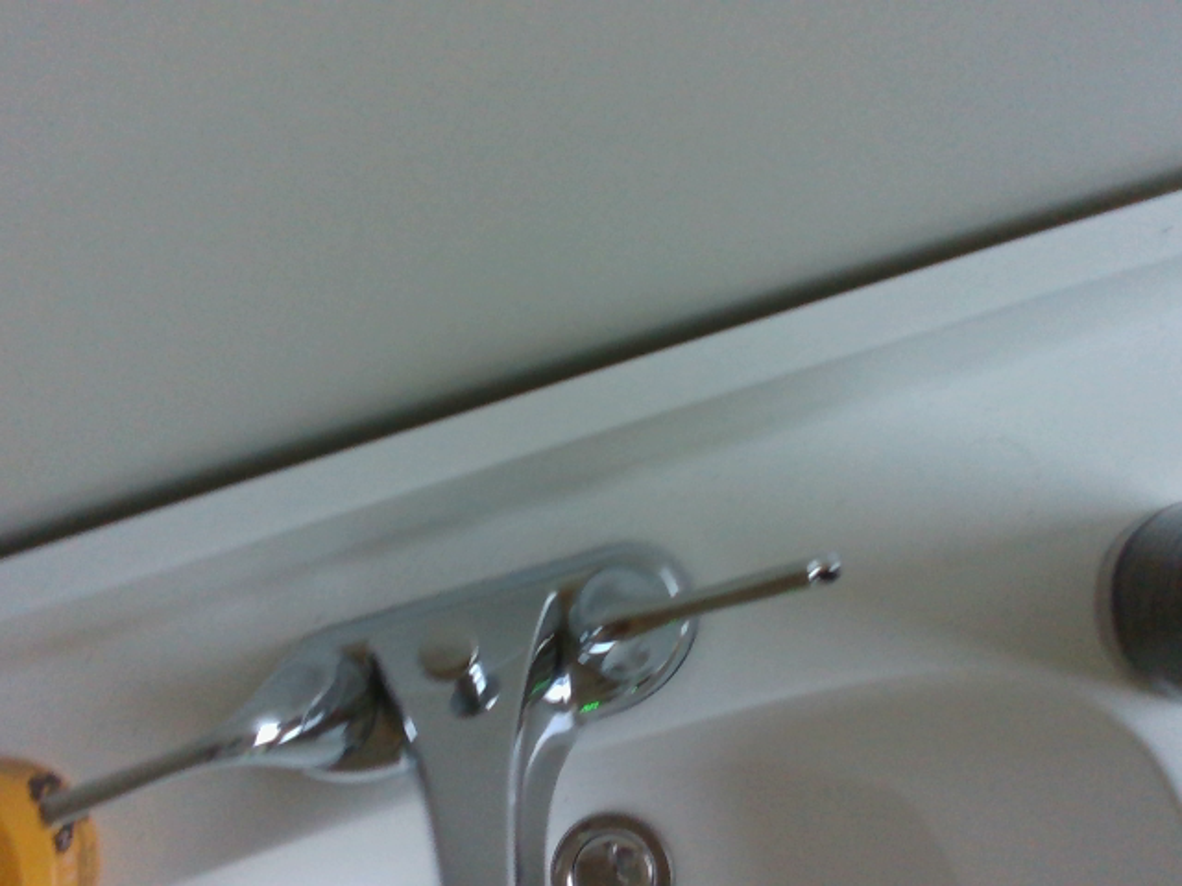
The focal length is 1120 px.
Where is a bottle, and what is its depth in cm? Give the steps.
Location: (1147, 593)
Edge pixels: (1145, 521), (1145, 682)
Apparent span = 682 - 521 = 161 px
True span ≈ 4.9 cm
Depth = focal length × true span / apparent span = 1120 × 4.9 / 161 = 34.1 cm
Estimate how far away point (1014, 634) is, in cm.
35.5
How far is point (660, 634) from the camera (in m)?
0.359
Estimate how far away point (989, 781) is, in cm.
34.9
